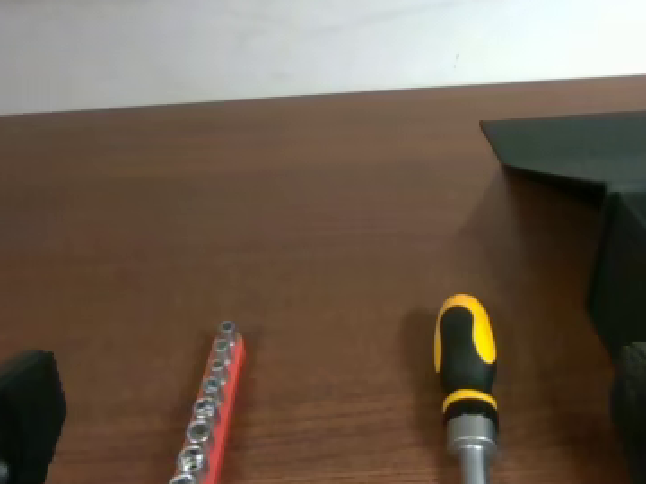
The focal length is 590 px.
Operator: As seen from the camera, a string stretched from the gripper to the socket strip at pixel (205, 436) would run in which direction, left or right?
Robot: left
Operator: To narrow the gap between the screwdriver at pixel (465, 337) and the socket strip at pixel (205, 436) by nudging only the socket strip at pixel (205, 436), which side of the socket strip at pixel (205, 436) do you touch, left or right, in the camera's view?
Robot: left
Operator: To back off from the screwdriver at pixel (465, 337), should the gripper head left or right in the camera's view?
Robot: left
